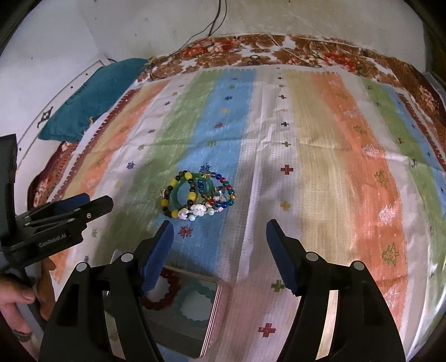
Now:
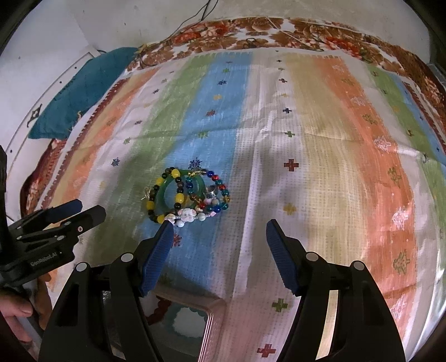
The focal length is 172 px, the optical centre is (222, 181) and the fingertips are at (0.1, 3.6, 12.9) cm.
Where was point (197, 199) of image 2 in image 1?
[207, 196]
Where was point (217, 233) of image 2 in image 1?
[223, 225]
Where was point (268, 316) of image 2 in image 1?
[268, 296]
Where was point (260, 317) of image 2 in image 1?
[260, 298]
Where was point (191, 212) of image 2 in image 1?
[202, 207]
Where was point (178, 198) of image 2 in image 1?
[191, 196]
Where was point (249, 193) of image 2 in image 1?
[251, 193]
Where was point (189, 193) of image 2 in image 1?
[200, 192]
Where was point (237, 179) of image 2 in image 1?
[241, 181]
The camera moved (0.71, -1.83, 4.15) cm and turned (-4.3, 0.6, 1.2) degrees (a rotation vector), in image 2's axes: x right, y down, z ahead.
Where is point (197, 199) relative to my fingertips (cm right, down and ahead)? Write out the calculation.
Same point in image 1: (207, 196)
Lens distortion: too large to triangulate
Depth ≈ 22.0 cm
Right of the camera = (x − centre x) × depth ÷ focal length = (197 − 222) × 22.0 ÷ 172 = -3.2 cm
Down from the camera = (y − centre y) × depth ÷ focal length = (199 − 181) × 22.0 ÷ 172 = 2.3 cm
From the fingertips = (right, down, depth) − fingertips = (-3.2, 2.3, 22.0) − (0.1, 3.6, 12.9) = (-3.3, -1.3, 9.1) cm
Is that point where the fingertips would close? no
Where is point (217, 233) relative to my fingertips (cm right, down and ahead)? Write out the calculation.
Same point in image 1: (223, 225)
Lens distortion: small
Corrected for the turn = (223, 225) rotated by (4.3, -0.6, -1.2) degrees = (222, 211)
Disparity in y = 211 − 233 = -22 px
Pixels from centre = 211 − 181 = 30 px
Depth = (focal length × move down − pixels from centre × move ahead) ÷ disparity = (172 × (-1.83) − 30 × 4.15) ÷ (-22) = (-314.76 − 124.5) ÷ (-22) = -439.26 ÷ (-22) = 20.0 cm
Right of the camera ≈ -0.7 cm
Down from the camera ≈ 6.2 cm
From the fingertips = (right, down, depth) − fingertips = (-0.7, 6.2, 20.0) − (0.1, 3.6, 12.9) = (-0.8, 2.6, 7.1) cm
Is that point where the fingertips would close? no
